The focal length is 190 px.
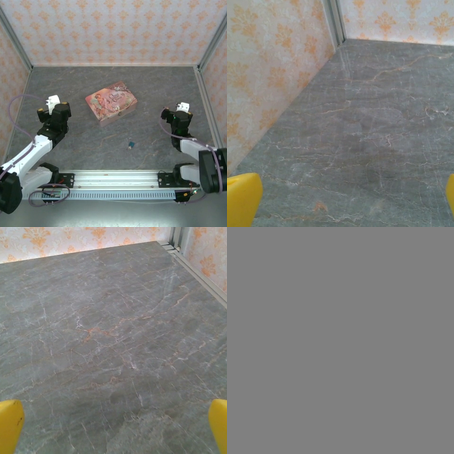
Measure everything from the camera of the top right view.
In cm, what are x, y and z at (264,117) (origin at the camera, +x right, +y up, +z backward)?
(-16.7, -0.9, -42.1)

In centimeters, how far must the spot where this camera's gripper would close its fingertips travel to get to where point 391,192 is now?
17.5

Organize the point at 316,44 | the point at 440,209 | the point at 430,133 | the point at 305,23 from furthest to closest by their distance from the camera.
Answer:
the point at 316,44
the point at 305,23
the point at 430,133
the point at 440,209

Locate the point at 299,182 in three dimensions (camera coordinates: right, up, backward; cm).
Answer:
(-6.0, -10.4, -28.1)

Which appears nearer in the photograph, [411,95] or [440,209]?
[440,209]

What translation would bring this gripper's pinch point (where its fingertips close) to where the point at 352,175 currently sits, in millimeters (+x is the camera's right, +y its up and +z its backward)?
(11, -56, -176)

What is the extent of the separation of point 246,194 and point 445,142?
272 millimetres

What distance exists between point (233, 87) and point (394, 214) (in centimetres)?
33.4

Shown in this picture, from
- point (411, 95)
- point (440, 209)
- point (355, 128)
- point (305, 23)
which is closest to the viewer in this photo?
point (440, 209)

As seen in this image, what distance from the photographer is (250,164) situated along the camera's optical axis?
0.324 metres

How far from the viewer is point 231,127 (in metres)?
0.359

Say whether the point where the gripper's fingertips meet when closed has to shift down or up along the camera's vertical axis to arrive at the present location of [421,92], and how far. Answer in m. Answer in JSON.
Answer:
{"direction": "up", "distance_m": 0.075}

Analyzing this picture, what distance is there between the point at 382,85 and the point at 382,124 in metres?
0.103

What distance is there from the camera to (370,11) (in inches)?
19.49

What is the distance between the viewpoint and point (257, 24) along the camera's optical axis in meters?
0.358

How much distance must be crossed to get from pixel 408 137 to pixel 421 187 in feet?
0.263

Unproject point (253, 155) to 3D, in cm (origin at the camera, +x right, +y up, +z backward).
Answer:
(-15.3, -7.4, -33.4)

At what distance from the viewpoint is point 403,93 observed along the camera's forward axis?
355mm

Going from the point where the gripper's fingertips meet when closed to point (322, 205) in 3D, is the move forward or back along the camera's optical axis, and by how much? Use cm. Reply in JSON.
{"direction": "forward", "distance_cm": 15.8}

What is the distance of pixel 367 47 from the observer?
49.6 centimetres

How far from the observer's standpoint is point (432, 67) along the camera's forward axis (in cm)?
38.7

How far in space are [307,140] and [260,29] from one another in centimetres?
23.4

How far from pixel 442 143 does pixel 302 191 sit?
0.716ft

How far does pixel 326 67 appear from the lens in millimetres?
471

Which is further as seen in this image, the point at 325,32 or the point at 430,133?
the point at 325,32

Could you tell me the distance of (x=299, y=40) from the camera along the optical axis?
461 millimetres

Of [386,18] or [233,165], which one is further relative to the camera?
[386,18]
